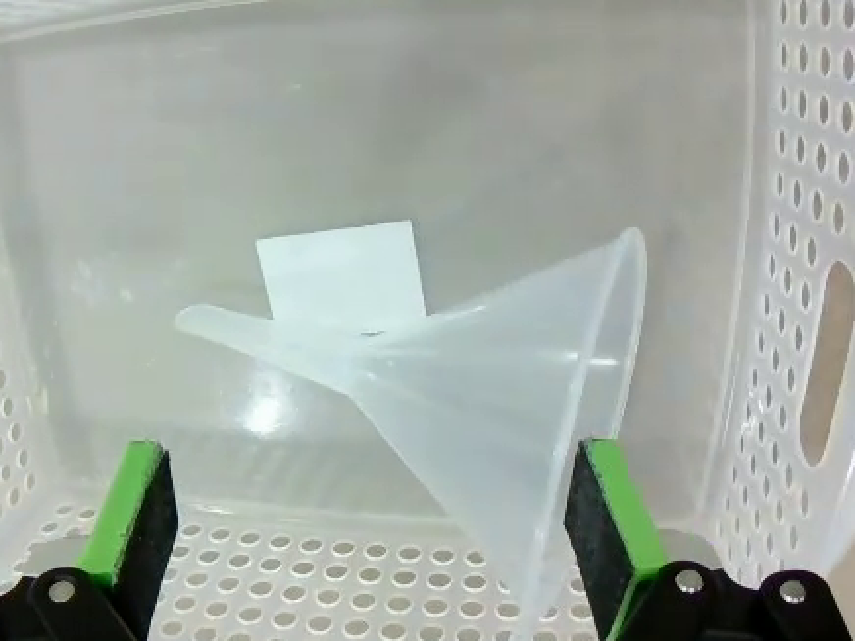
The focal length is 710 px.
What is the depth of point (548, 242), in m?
0.210
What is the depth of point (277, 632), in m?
0.211
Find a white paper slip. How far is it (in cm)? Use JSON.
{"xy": [342, 277], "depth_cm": 22.7}
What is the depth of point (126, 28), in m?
0.213
